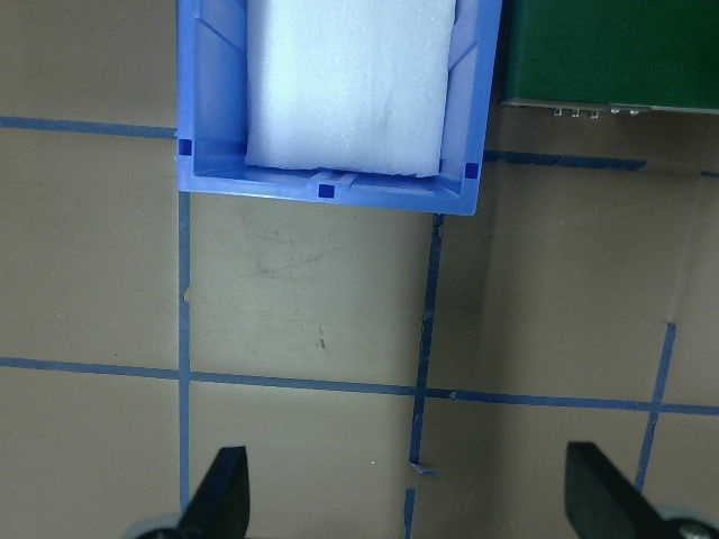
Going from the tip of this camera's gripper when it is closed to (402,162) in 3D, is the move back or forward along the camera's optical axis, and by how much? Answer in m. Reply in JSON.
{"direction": "forward", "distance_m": 0.285}

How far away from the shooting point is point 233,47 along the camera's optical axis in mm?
398

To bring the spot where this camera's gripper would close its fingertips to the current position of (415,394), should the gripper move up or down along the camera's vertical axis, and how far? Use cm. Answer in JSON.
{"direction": "down", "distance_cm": 6.8}

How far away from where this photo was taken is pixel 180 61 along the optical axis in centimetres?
32.7

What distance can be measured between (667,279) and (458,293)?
7.81 inches

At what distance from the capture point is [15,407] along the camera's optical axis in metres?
0.527

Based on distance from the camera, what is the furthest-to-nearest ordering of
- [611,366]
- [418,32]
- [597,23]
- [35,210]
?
1. [611,366]
2. [35,210]
3. [418,32]
4. [597,23]

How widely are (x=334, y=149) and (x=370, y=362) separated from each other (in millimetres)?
208

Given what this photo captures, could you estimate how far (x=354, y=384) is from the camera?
51.8cm

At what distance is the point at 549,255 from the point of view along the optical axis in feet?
1.599

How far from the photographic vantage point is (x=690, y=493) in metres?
0.544

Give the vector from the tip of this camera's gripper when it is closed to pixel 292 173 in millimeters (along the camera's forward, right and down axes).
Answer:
(270, -71, -137)

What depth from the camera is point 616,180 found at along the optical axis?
47.1cm

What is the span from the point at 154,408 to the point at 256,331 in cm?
13.6

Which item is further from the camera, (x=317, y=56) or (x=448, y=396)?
(x=448, y=396)

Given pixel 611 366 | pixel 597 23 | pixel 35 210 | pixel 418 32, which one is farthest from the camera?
pixel 611 366

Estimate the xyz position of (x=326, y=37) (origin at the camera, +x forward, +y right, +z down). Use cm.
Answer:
(42.4, -3.1, -18.9)

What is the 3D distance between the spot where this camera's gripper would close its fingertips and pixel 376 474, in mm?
411

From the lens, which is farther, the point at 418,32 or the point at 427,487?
the point at 427,487

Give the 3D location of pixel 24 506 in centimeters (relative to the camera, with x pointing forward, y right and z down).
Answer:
(55.4, -36.5, 25.6)

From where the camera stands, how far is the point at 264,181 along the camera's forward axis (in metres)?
0.342

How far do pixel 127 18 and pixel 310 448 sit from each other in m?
0.435

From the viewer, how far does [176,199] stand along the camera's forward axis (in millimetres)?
477

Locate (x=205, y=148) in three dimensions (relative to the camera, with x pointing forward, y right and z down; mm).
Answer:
(353, -108, -81)

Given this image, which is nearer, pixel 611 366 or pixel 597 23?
pixel 597 23

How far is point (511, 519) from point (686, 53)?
467 mm

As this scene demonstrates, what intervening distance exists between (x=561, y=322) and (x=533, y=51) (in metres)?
0.252
